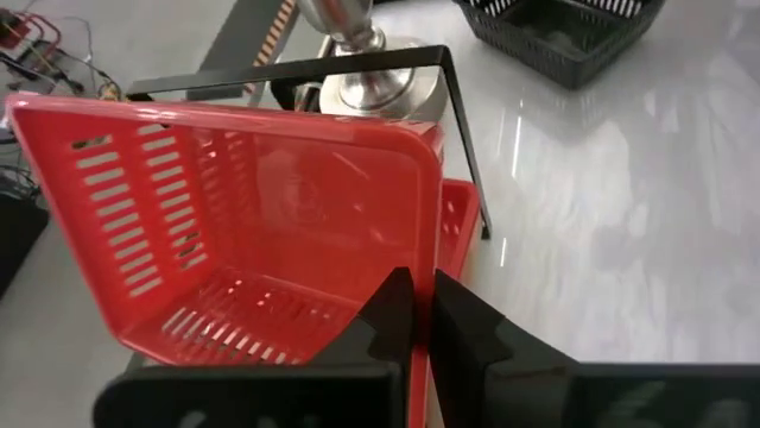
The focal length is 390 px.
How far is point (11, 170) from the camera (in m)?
2.136
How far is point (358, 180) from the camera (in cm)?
15.6
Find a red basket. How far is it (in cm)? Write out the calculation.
Pixel: (244, 214)
Edges: (64, 227), (467, 248)
Size in pixels = sqrt((467 - 64)^2 + (248 - 227)^2) = 404 px
Real size: about 17.2 cm
Depth = focal length * real size / size in pixels = 390 * 17.2 / 404 = 16.6 cm
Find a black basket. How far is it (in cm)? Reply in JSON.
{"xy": [565, 36], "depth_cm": 36.5}
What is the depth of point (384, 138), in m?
0.076
